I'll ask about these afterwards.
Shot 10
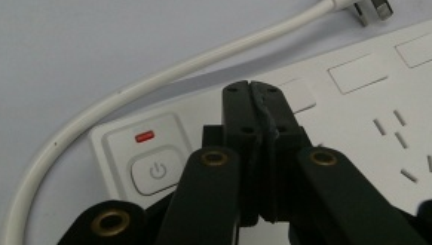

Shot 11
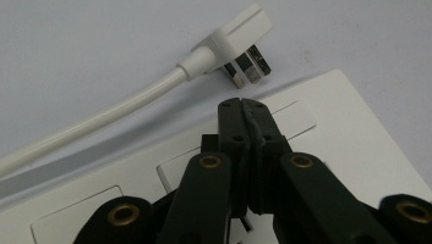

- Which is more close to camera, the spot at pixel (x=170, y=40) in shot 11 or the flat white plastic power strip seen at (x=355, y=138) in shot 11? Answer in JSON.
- {"estimate": "flat white plastic power strip seen at (x=355, y=138) in shot 11"}
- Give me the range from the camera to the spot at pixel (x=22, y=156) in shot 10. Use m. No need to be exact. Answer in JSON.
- {"estimate_m": 0.14}
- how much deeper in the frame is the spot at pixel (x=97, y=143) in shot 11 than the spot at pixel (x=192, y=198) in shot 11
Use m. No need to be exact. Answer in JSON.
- {"estimate_m": 0.07}
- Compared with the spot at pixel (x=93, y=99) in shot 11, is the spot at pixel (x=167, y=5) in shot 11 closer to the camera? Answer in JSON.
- {"estimate": false}
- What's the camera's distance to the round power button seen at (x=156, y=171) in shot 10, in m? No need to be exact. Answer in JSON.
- {"estimate_m": 0.12}
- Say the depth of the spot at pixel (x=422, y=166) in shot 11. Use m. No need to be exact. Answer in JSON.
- {"estimate_m": 0.15}
